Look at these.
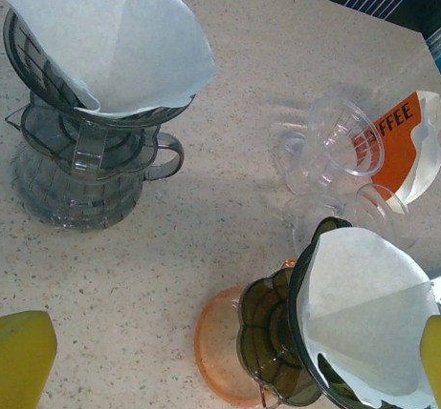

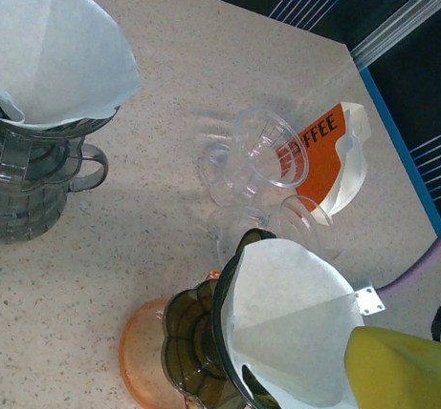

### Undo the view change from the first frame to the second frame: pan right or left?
Left

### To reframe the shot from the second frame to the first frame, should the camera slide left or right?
Left

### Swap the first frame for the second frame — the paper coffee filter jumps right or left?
Left

